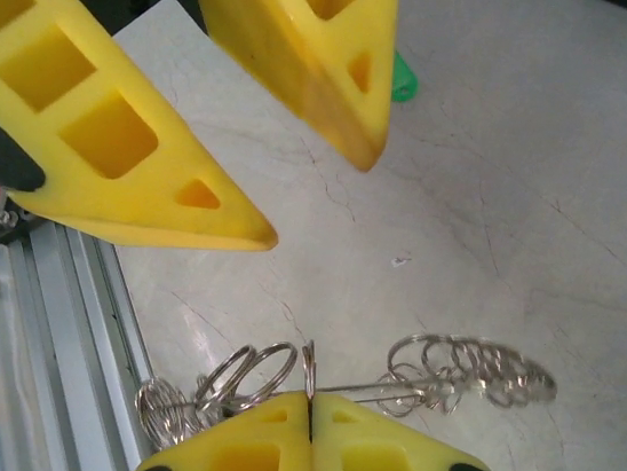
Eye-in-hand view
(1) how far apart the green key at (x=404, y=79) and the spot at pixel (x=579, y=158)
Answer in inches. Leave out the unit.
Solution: 4.6
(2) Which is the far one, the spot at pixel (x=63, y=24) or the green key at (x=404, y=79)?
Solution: green key at (x=404, y=79)
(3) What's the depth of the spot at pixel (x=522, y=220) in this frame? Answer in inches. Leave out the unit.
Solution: 10.1
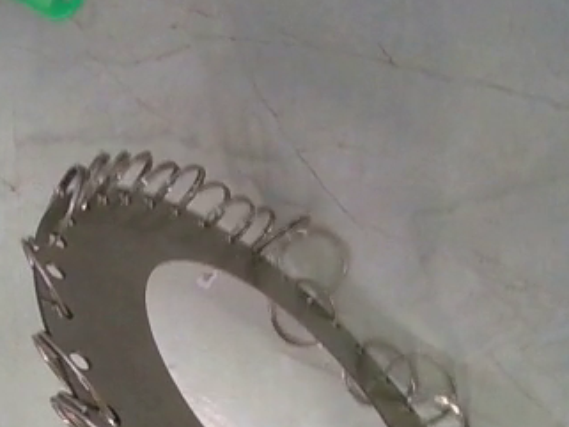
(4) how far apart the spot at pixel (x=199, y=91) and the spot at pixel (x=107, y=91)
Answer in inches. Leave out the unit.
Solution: 1.4
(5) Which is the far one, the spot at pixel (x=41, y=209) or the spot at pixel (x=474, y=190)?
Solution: spot at pixel (x=41, y=209)
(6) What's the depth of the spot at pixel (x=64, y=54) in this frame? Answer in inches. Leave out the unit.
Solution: 10.2
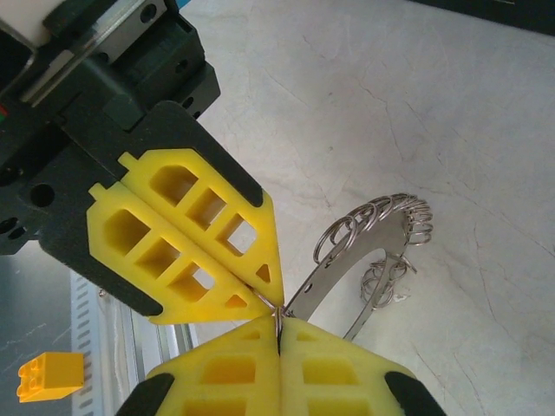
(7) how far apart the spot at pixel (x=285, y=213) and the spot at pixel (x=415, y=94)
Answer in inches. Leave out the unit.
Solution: 5.8
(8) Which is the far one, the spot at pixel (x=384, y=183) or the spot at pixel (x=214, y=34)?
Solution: spot at pixel (x=214, y=34)
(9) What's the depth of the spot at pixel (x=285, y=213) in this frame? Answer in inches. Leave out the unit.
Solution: 11.6
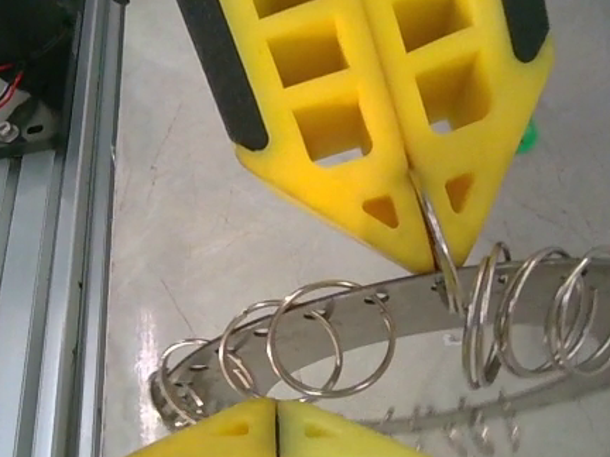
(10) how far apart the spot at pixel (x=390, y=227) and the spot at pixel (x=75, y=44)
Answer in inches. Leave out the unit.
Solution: 14.1
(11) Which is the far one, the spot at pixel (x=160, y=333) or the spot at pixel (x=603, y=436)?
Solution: spot at pixel (x=160, y=333)
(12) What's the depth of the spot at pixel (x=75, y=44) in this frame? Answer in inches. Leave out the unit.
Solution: 14.8
